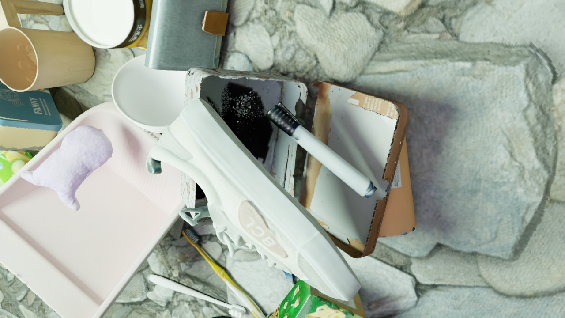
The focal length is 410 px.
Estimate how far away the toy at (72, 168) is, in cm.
53.3
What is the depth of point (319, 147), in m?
0.386
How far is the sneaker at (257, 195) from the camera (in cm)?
38.6
